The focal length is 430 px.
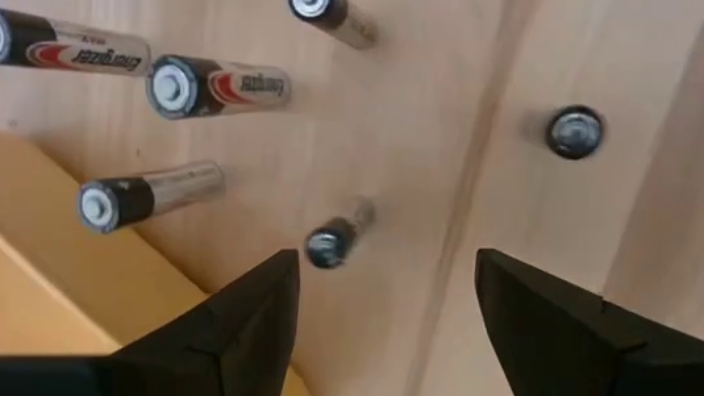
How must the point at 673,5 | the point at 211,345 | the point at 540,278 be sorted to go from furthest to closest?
the point at 673,5 > the point at 540,278 > the point at 211,345

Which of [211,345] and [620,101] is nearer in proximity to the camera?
[211,345]

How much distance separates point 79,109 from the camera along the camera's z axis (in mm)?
169

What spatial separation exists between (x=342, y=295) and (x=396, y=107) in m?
0.068

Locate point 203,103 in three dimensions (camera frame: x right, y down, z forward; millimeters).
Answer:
(-35, -22, 100)

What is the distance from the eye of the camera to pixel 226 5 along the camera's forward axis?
0.144 metres

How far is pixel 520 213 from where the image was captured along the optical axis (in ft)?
0.428

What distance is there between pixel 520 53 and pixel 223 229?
0.386ft

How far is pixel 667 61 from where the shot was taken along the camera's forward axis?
0.113 meters

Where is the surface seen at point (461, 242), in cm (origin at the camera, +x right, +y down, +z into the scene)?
(3.5, 1.4, 13.7)

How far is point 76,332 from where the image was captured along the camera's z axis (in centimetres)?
19.0

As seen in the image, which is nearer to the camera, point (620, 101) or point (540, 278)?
point (540, 278)

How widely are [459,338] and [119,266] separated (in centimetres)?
11.5

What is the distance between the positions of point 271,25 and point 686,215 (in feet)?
0.450

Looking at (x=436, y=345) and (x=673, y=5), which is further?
(x=436, y=345)

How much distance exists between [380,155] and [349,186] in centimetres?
1.5

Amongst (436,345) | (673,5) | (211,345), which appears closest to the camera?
(211,345)

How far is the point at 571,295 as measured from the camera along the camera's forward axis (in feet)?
0.256

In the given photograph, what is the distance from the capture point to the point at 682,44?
11.1 centimetres

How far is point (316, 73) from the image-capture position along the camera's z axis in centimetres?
14.0

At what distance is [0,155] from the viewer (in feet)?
0.484

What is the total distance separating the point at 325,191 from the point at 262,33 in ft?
0.188

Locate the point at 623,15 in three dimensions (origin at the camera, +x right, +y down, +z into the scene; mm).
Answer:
(73, -49, 114)
